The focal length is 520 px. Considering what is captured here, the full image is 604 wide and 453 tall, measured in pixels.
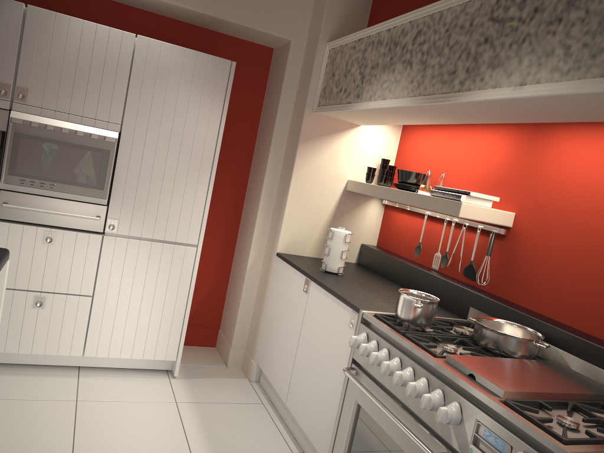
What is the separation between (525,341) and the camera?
7.44 ft

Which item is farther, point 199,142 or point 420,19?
point 199,142

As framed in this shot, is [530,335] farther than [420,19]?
No

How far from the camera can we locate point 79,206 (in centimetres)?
333

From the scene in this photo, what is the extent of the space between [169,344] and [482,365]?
2346mm

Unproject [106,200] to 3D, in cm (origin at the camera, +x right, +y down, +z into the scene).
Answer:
(-126, -15, 336)

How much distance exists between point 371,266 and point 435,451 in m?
2.05

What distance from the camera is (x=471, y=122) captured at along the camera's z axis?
278 centimetres

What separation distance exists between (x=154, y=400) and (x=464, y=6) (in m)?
2.90

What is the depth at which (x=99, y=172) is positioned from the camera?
3.32 m

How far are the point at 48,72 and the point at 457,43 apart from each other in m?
2.36

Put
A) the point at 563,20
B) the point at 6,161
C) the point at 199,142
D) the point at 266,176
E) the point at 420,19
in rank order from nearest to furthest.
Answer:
the point at 563,20, the point at 420,19, the point at 6,161, the point at 199,142, the point at 266,176

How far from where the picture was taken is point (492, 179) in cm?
311

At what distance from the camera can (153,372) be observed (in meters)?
3.79

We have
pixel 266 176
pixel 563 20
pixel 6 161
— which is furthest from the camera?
pixel 266 176

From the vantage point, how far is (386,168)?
399cm

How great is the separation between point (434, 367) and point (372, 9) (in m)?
2.77

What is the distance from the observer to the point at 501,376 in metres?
1.96

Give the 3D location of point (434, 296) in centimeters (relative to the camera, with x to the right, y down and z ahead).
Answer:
(65, 36, 258)

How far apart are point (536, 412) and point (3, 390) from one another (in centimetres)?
294

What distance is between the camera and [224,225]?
445 cm

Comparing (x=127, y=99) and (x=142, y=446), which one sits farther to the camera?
(x=127, y=99)

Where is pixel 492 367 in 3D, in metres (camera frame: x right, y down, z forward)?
(0.75, 0.56, 2.05)
